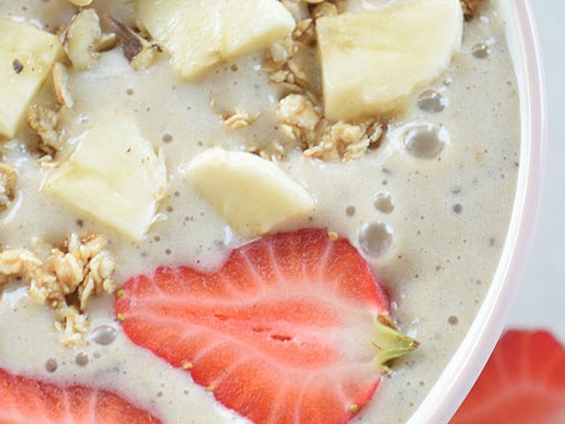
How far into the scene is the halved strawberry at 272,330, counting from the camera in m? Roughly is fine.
0.27
